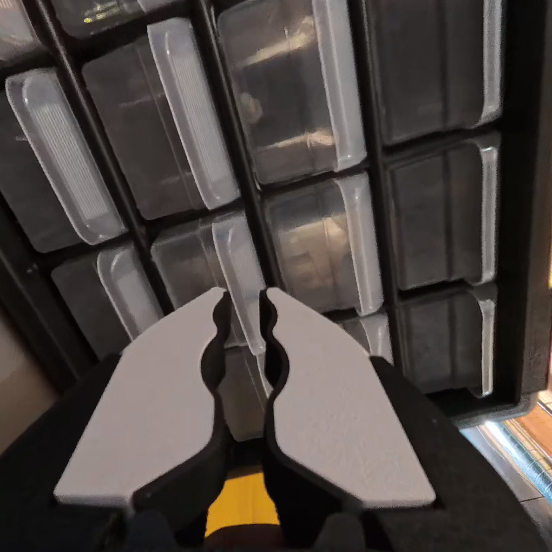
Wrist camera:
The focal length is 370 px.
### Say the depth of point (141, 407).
The depth is 0.075 meters.

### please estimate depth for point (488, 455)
It's roughly 4.374 meters from the lens.

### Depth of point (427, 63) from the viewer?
Somewhere near 0.136 meters.

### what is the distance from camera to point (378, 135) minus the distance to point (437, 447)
It's 0.071 meters farther away.

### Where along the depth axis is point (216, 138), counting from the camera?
Approximately 0.134 meters.

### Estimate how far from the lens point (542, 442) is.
The depth is 4.159 meters.

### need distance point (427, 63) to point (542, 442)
Close to 5.309 meters.

